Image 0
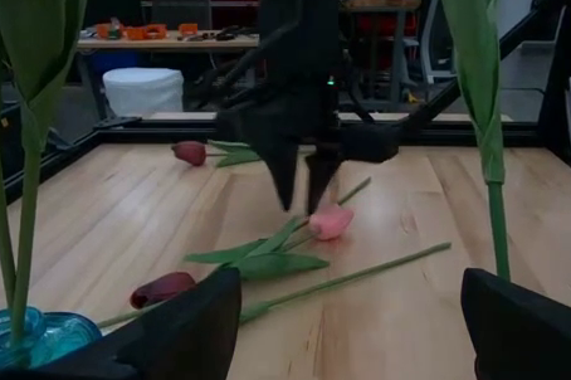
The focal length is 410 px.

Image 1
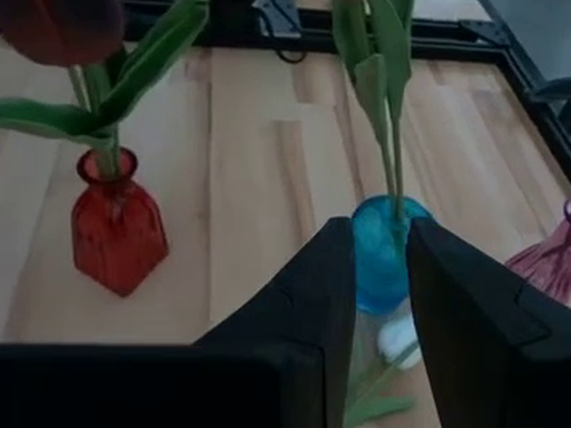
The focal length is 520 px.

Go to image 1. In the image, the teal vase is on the right.
